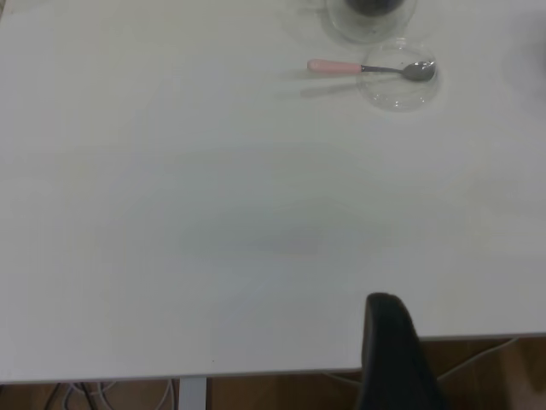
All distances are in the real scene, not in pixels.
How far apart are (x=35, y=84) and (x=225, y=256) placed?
0.969 ft

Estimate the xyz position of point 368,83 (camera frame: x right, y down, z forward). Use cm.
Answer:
(9.8, -13.9, 56.9)

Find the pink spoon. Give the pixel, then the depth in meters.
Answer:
(372, 68), 0.576 meters

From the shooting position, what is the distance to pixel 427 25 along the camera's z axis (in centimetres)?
60.0

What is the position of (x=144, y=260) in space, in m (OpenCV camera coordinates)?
(-0.125, 0.046, 0.489)

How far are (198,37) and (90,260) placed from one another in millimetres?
282

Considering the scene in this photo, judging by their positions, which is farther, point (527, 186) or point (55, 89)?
point (55, 89)

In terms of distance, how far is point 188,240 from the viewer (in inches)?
19.54

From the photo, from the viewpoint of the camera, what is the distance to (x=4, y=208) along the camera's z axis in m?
0.51

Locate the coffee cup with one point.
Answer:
[368,12]

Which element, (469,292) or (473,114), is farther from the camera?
(473,114)

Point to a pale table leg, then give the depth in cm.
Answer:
(194, 393), 105.6 cm

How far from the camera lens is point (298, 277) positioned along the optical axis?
47.8 cm

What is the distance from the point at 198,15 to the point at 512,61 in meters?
0.36

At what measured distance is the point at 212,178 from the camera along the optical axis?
0.52 metres

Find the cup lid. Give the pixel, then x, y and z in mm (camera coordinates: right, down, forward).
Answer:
(399, 89), at (130, -131, 564)

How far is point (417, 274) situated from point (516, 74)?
0.848 ft

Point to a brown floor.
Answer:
(281, 390)

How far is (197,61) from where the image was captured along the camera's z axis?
58.7 cm

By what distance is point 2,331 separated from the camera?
46.3 cm

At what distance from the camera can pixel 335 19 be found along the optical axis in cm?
60.6

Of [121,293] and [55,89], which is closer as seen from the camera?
[121,293]
